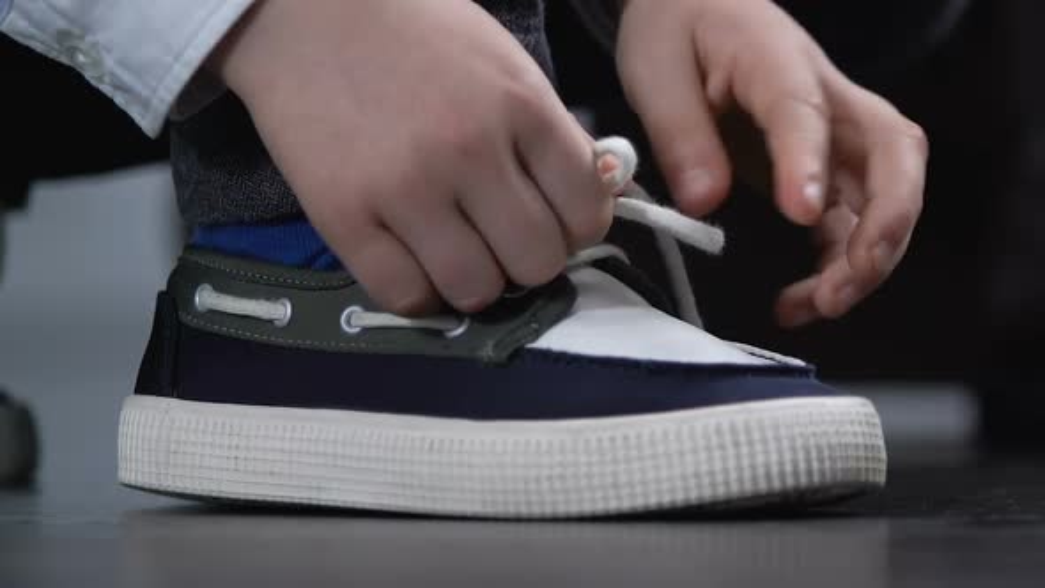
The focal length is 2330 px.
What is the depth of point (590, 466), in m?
0.704
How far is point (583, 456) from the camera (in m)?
0.705
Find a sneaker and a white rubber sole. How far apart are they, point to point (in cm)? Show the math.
Sneaker: at (480, 399), depth ≈ 72.5 cm
White rubber sole: at (507, 459), depth ≈ 71.2 cm
Gap across the image ≈ 2.0 cm
Depth gap = 72.5 - 71.2 = 1.3 cm
Distance = sqrt(gap across the image^2 + depth gap^2) = sqrt(2.0^2 + 1.3^2) = 2.4 cm
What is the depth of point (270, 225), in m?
0.780
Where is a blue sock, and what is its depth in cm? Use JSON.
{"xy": [270, 243], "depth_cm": 77.8}
